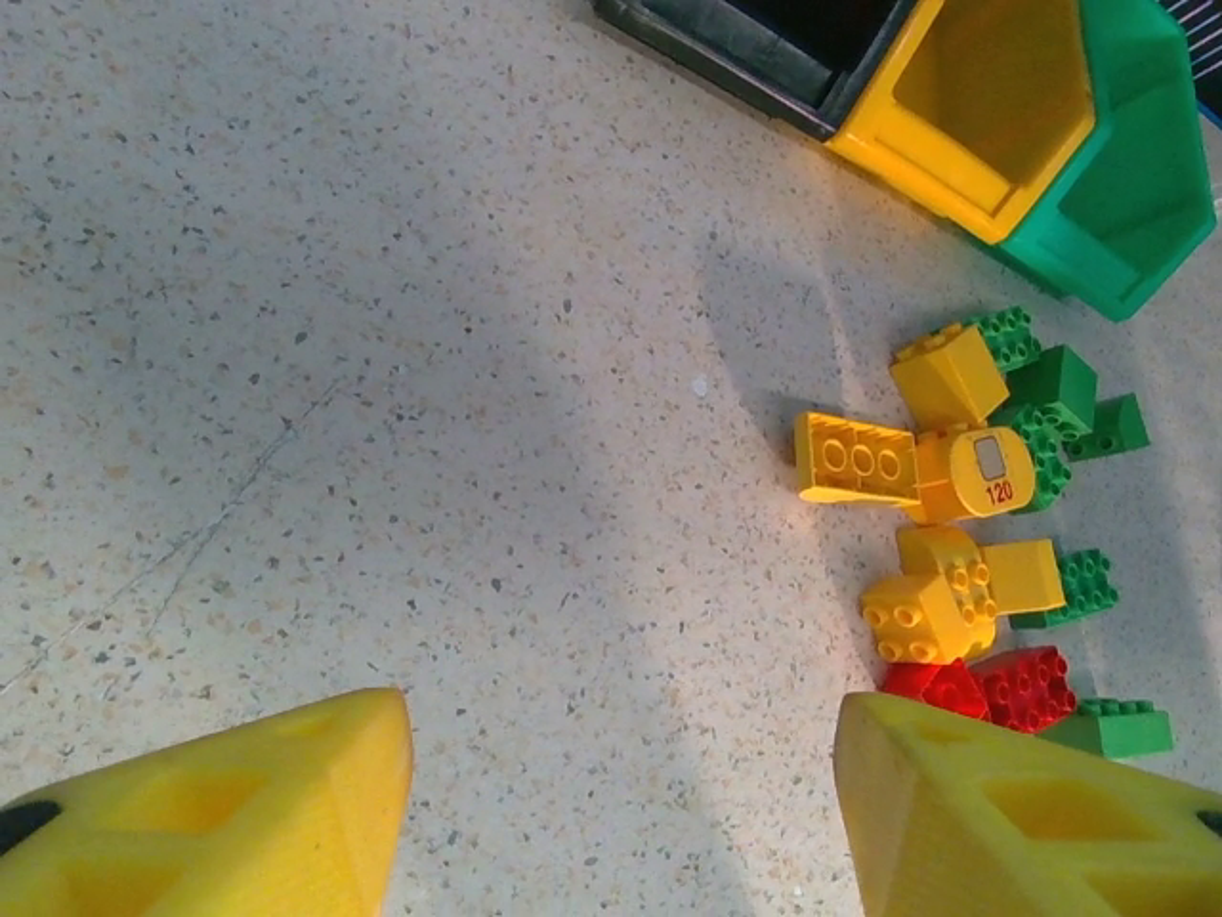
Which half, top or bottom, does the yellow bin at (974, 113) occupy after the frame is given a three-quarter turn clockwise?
Top
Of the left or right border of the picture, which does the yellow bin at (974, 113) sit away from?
Left
